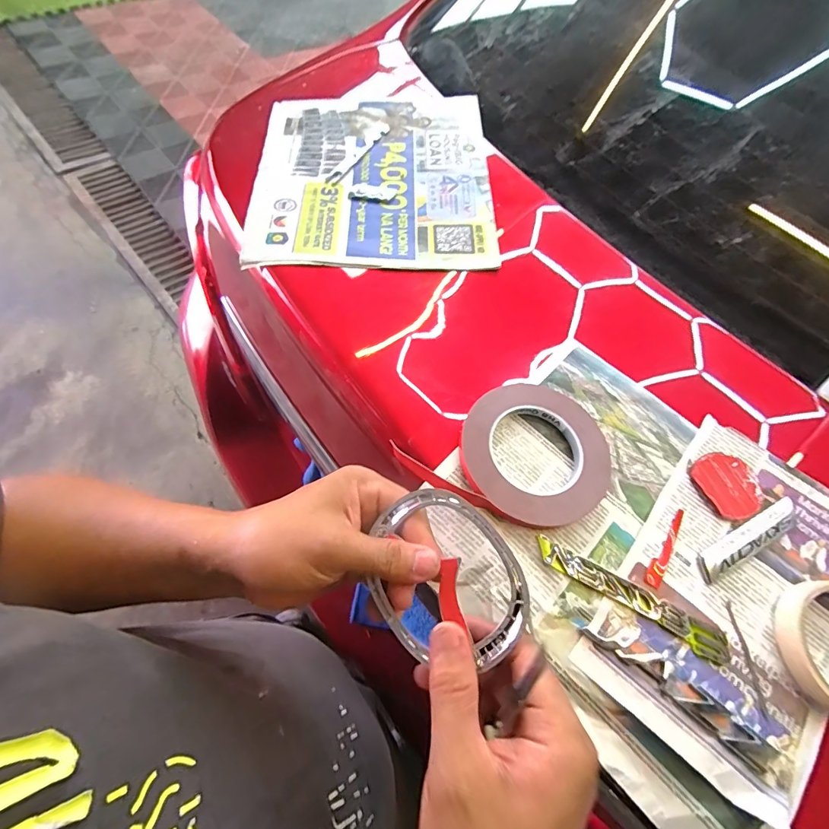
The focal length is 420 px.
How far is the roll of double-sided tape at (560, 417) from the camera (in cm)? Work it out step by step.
Opposite edges: (460, 456), (610, 456)
Physical span ≈ 12.8 cm
Span in the image = 610 − 460 = 150 px
Distance from the camera = focal length × physical span / span in the image = 420 × 12.8 / 150 = 35.8 cm
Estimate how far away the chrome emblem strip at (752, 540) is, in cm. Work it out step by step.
Opposite edges: (700, 571), (794, 508)
Physical span ≈ 9.2 cm
Span in the image = √((794 − 700)² + (571 − 508)²) = 113 px
Distance from the camera = focal length × physical span / span in the image = 420 × 9.2 / 113 = 34.2 cm
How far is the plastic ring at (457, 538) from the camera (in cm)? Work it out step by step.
Opposite edges: (424, 488), (424, 664)
Physical span ≈ 10.3 cm
Span in the image = 664 − 488 = 176 px
Distance from the camera = focal length × physical span / span in the image = 420 × 10.3 / 176 = 24.6 cm
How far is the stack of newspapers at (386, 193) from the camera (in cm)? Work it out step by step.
Opposite edges: (246, 214), (495, 214)
Physical span ≈ 30.5 cm
Span in the image = 495 − 246 = 249 px
Distance from the camera = focal length × physical span / span in the image = 420 × 30.5 / 249 = 51.4 cm
